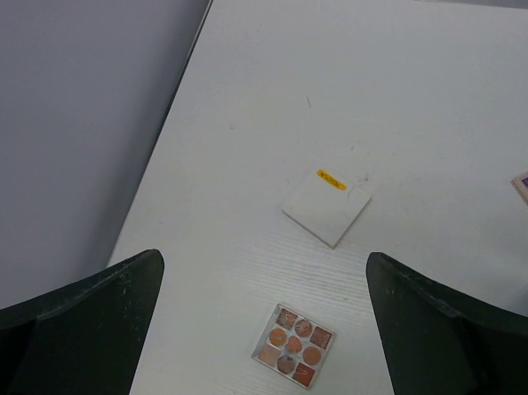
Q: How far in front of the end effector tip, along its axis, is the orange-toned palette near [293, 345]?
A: Looks like 0.049 m.
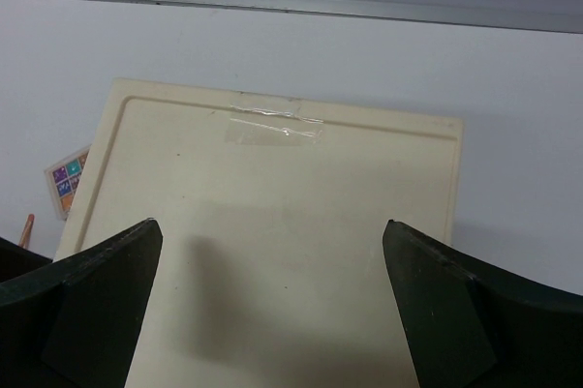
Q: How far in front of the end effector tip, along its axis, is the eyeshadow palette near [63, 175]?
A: Looks like 0.223 m.
